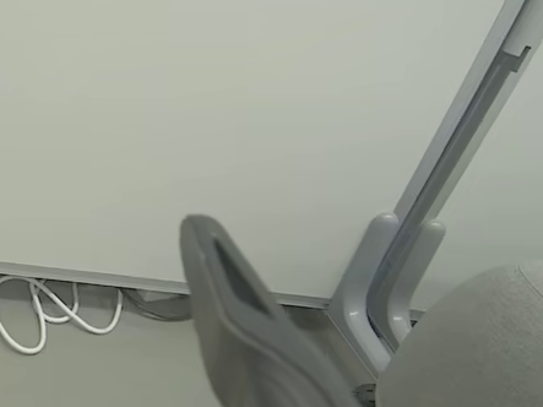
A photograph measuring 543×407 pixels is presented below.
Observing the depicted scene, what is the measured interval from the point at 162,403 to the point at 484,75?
590 millimetres

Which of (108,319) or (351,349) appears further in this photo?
(351,349)

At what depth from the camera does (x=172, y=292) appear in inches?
34.62

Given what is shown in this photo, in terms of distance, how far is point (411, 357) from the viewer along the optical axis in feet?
2.36

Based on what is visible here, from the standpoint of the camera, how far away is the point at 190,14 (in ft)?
2.21

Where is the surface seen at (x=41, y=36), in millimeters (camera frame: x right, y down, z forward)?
(-248, -188, 623)

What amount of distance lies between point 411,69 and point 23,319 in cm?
60.4

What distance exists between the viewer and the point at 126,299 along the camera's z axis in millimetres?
917

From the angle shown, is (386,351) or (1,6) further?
(386,351)

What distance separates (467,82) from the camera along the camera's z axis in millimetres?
859

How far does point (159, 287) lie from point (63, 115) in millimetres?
306

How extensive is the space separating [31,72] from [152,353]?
42.5 centimetres

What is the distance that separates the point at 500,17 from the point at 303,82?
251 mm

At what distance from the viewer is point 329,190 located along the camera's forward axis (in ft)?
2.87

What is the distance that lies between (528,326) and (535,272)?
76 millimetres

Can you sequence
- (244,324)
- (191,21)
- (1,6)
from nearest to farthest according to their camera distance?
(244,324), (1,6), (191,21)

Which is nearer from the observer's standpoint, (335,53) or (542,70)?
(335,53)

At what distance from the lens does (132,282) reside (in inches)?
33.36

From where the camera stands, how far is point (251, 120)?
30.54 inches

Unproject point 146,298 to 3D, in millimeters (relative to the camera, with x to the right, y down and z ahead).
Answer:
(-189, 148, 924)

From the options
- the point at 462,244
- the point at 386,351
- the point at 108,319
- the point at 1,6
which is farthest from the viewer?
the point at 462,244

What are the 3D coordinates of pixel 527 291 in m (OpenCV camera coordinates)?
(0.231, 0.081, 0.649)

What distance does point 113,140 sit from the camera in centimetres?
72.1
